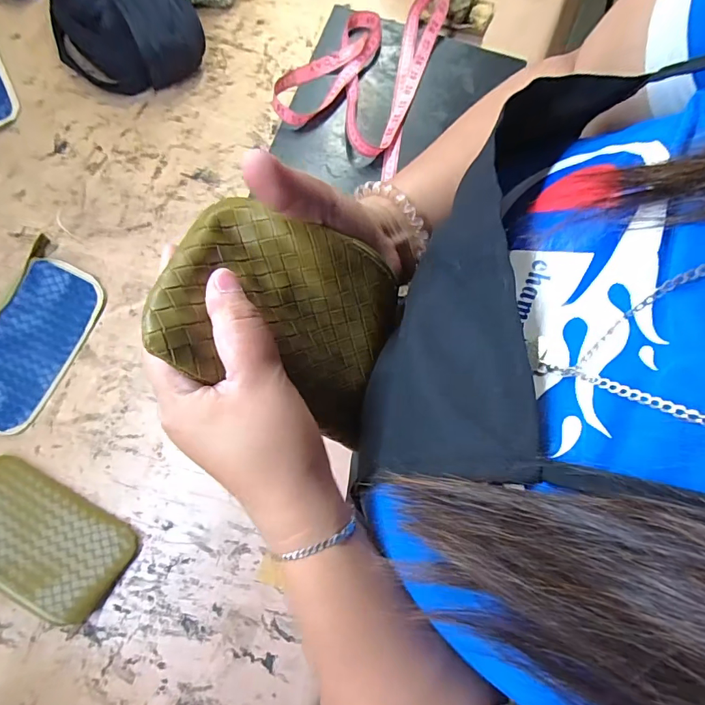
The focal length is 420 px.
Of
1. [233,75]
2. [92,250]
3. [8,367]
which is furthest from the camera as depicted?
[233,75]

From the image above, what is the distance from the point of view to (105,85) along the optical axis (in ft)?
2.027

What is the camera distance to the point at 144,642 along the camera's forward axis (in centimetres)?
44.3

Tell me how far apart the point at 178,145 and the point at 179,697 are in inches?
27.64

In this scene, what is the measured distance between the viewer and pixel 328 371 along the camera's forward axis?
242mm

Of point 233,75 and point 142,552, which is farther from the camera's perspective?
point 233,75

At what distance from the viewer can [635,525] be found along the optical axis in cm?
12.9

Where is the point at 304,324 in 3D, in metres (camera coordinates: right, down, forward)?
(-0.028, -0.014, 0.237)

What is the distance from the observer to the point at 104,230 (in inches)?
22.31

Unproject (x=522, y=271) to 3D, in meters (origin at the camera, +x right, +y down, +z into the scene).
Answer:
(0.080, -0.038, 0.210)

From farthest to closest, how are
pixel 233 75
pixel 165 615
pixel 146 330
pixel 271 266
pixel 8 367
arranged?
1. pixel 233 75
2. pixel 8 367
3. pixel 165 615
4. pixel 271 266
5. pixel 146 330

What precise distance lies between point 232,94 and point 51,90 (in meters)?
0.262

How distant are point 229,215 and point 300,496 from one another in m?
0.146

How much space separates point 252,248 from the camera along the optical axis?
22.3 cm

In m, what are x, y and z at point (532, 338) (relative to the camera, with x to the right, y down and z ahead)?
(0.080, -0.005, 0.195)

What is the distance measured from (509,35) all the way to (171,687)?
984 mm

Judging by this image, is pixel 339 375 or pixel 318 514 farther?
pixel 339 375

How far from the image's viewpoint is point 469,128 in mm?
304

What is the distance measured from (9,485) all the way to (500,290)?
56.6cm

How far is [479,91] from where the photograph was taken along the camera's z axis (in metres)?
0.638

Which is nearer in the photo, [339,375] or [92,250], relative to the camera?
[339,375]

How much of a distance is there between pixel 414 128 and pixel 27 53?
582 millimetres

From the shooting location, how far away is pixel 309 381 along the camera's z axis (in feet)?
0.763
